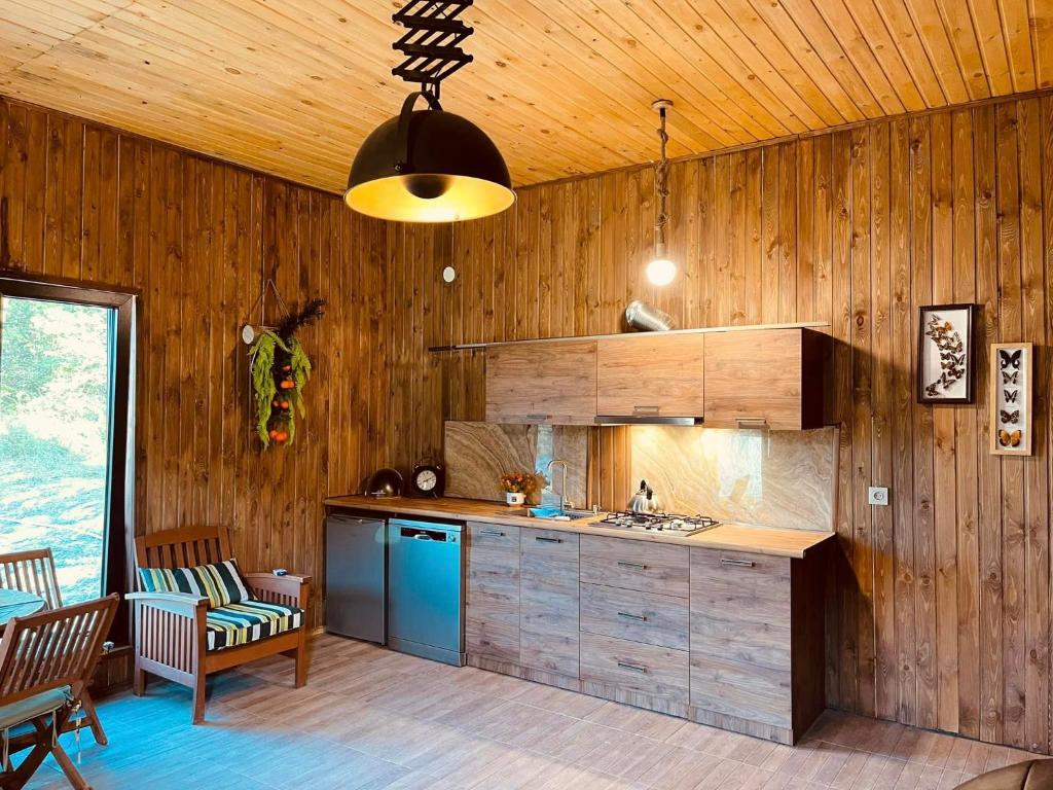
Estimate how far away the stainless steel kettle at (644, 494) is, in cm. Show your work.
Edge pixels: (644, 479), (644, 513)
True size ≈ 19.6 cm
Apparent size = 513 - 479 = 34 px
Focal length ≈ 760 px
Distance = focal length * true size / apparent size = 760 * 19.6 / 34 = 438.1 cm
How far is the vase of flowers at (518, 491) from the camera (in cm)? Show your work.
Edge pixels: (502, 487), (539, 487)
True size ≈ 23.9 cm
Apparent size = 539 - 502 = 37 px
Distance = focal length * true size / apparent size = 760 * 23.9 / 37 = 490.9 cm
